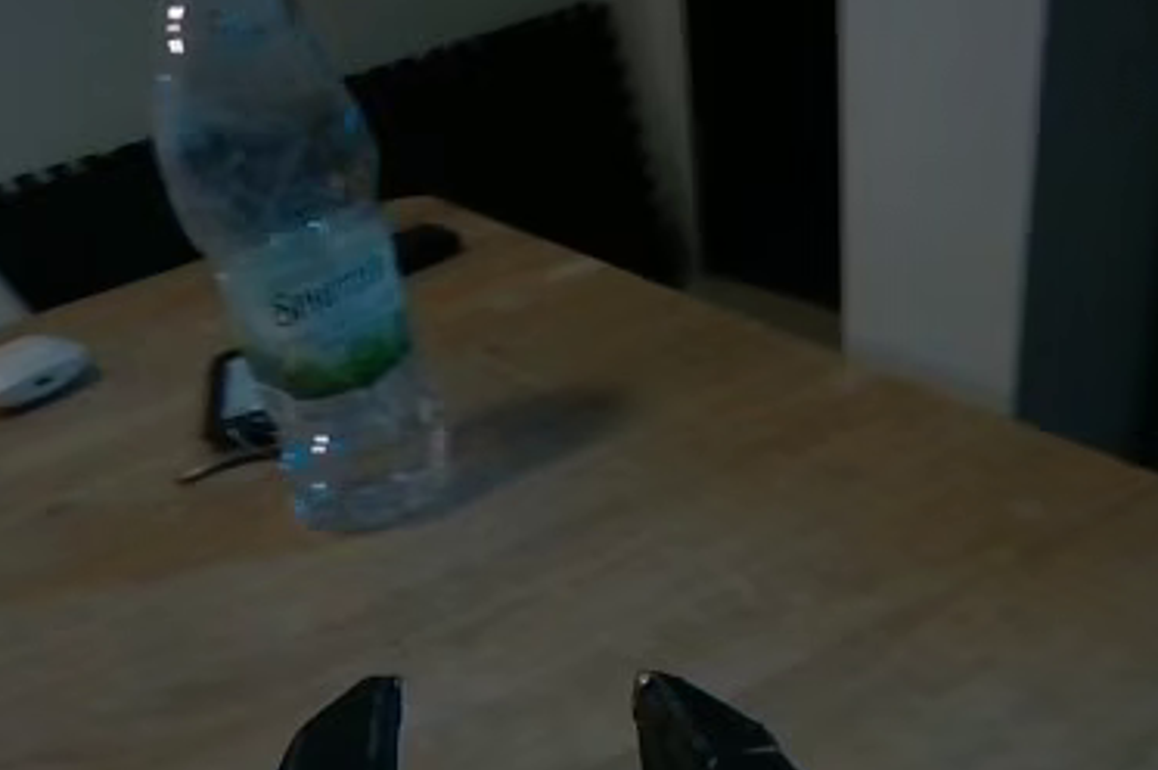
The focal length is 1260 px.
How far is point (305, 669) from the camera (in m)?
0.393
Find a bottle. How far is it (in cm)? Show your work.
Location: (262, 131)
Endpoints: (182, 217), (372, 141)
Size in the image = √((372 − 182)² + (217 − 141)²) = 205 px
Actual size ≈ 6.6 cm
Distance from the camera = focal length × actual size / size in the image = 1260 × 6.6 / 205 = 40.6 cm
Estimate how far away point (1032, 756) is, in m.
0.306
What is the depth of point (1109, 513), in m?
0.389
